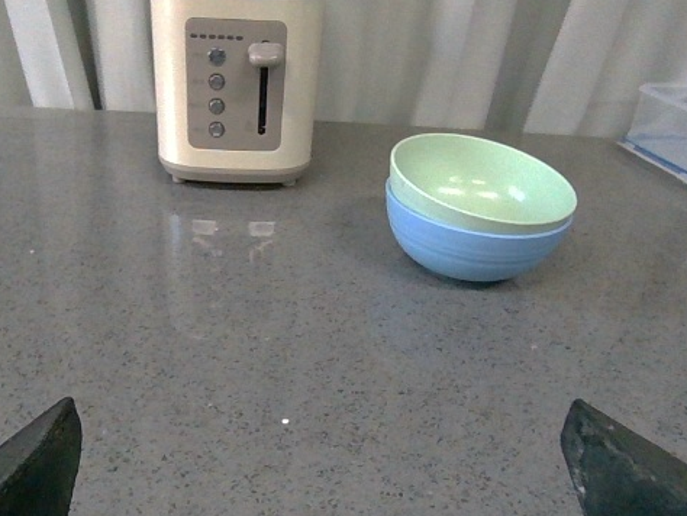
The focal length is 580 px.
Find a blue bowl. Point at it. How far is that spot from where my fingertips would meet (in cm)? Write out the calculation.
Where the fingertips would meet: at (312, 420), depth ≈ 10.2 cm
Blue bowl: at (483, 257), depth ≈ 39.2 cm
Ahead = object depth - fingertip depth = 39.2 - 10.2 = 29.0 cm
Right of the fingertips ≈ 14.2 cm
Down from the fingertips ≈ -4.9 cm
Total distance = √(ahead² + right² + down²) = √(29.0² + 14.2² + (-4.9)²) = 32.7 cm
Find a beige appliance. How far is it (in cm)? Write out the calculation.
Location: (235, 25)
Edge pixels: (156, 70), (317, 74)
Size in the image = √((317 - 156)² + (74 - 70)²) = 161 px
Actual size ≈ 14.1 cm
Depth = focal length · actual size / size in the image = 580 · 14.1 / 161 = 50.8 cm
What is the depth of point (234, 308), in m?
0.40
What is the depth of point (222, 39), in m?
0.48
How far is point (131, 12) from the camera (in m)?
0.71
